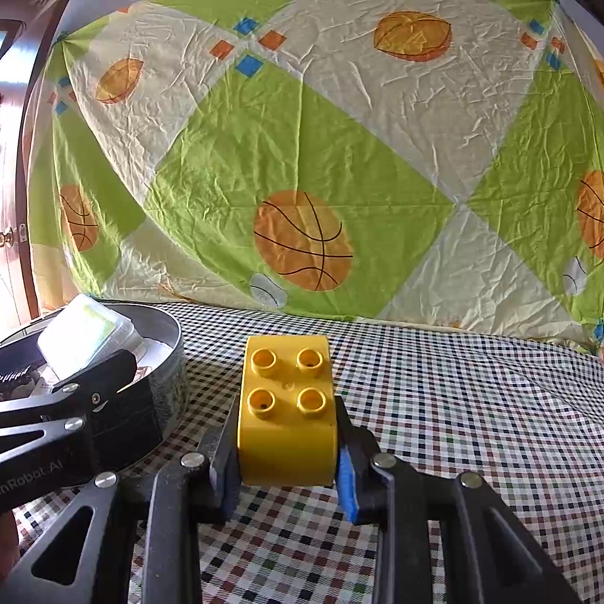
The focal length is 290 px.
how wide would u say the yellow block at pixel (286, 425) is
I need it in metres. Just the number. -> 0.031
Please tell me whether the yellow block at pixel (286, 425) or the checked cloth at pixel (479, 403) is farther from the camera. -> checked cloth
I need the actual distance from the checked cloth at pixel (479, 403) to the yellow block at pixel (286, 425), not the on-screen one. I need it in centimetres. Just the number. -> 28.4
